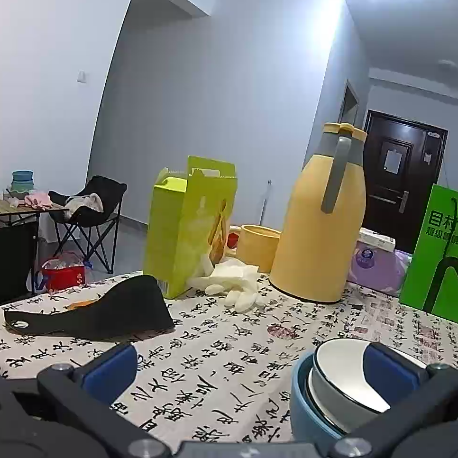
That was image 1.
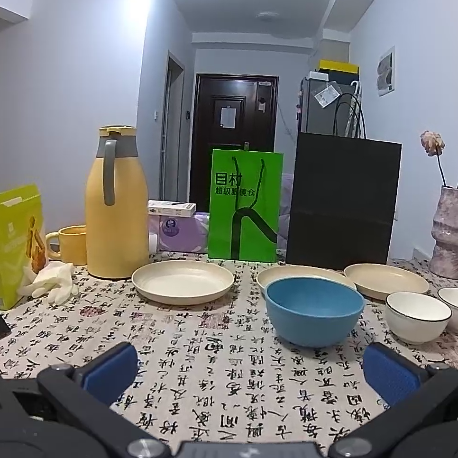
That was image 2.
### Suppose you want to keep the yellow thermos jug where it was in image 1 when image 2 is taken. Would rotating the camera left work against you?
no

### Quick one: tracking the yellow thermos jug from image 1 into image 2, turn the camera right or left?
left

